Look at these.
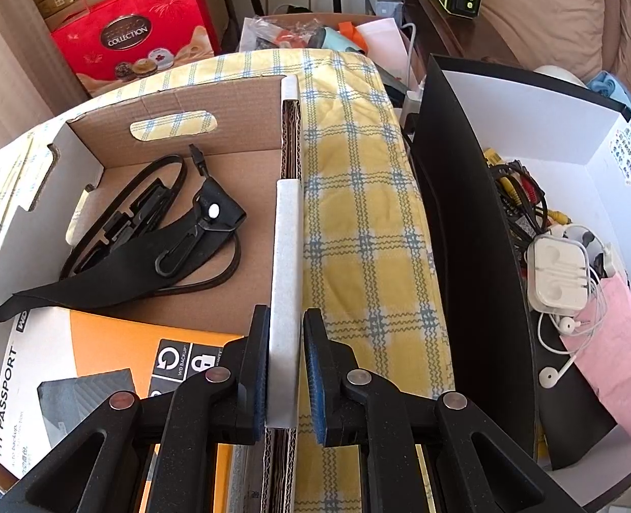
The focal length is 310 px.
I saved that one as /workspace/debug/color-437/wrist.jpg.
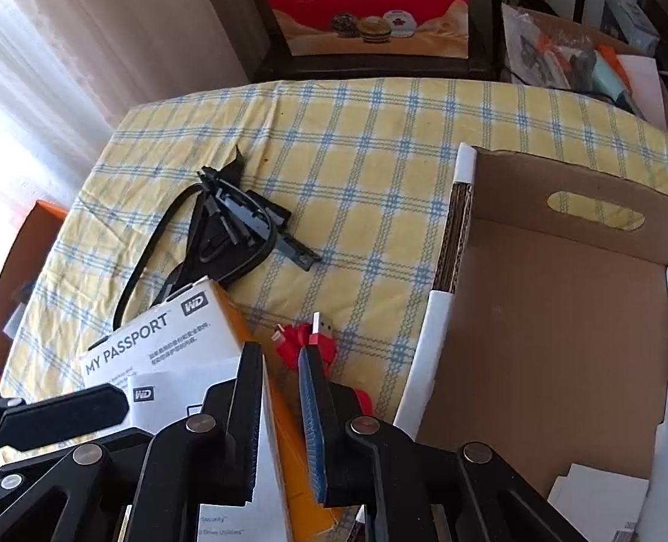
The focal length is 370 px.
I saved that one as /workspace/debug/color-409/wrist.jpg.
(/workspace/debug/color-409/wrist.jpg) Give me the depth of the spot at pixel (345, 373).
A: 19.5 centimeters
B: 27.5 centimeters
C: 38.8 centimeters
A

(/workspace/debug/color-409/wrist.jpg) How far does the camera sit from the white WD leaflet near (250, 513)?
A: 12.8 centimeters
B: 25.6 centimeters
A

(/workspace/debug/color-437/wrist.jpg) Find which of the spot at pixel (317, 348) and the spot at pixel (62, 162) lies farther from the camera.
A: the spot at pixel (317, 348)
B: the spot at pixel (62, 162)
B

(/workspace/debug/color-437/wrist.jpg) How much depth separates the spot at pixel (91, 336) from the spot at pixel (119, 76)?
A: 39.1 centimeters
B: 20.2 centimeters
A

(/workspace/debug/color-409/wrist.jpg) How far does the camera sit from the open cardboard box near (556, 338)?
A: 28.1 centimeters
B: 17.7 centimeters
B

